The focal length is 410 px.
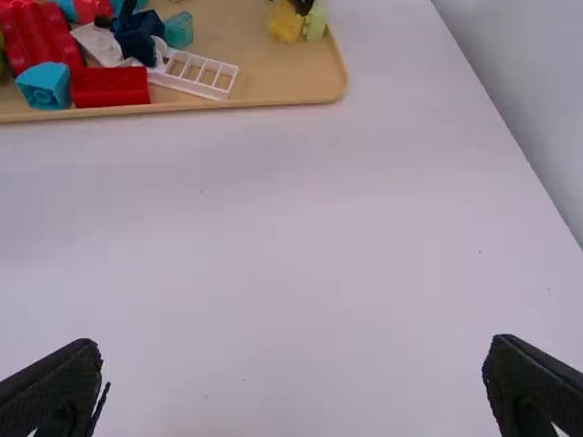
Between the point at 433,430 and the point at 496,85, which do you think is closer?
the point at 433,430

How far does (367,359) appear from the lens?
0.305m

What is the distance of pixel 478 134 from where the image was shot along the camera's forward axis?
17.37 inches

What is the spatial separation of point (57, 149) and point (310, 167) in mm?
221

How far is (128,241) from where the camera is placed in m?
0.317

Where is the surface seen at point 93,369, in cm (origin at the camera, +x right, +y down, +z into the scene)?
(-4.5, 3.5, 9.3)

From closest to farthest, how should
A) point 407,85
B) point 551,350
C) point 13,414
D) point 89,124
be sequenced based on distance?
point 13,414 → point 551,350 → point 89,124 → point 407,85

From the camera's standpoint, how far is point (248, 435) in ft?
0.880

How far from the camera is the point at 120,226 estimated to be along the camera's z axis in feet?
1.057

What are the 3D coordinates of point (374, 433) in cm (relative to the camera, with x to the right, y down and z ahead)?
(5.7, 14.9, 28.1)

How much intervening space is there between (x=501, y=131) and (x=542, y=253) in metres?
0.149

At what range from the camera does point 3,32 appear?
1.175 ft

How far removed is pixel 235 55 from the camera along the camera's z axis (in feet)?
1.413

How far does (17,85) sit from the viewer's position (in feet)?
1.192

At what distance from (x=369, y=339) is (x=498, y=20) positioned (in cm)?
41.8

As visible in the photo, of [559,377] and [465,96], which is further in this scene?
[465,96]

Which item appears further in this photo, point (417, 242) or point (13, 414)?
point (417, 242)

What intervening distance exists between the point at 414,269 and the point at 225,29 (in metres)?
0.328

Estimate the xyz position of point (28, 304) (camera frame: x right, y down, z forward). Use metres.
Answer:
(-0.185, 0.061, 0.284)

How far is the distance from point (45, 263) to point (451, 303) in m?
0.321

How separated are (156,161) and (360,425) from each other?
0.267 m

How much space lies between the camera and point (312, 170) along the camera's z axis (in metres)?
0.379

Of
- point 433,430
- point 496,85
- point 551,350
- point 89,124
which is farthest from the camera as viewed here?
point 496,85
